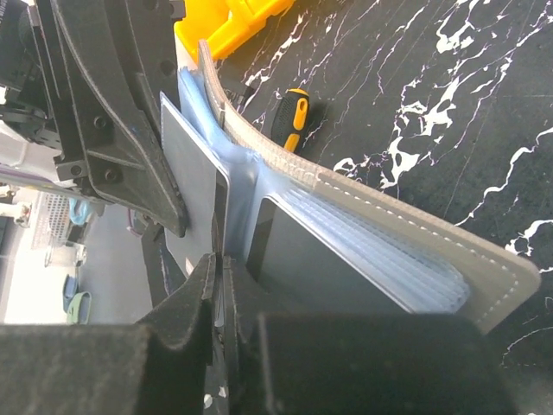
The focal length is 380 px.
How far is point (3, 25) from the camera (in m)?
0.224
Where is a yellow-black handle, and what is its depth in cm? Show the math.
Location: (292, 111)
Endpoints: (274, 115), (305, 123)
Size in the image = √((305 - 274)² + (123 - 115)²) = 32 px
Physical size ≈ 2.9 cm
Depth = focal length · physical size / size in the image = 380 · 2.9 / 32 = 34.4 cm
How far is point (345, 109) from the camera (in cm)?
31.5
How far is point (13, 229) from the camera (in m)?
2.844
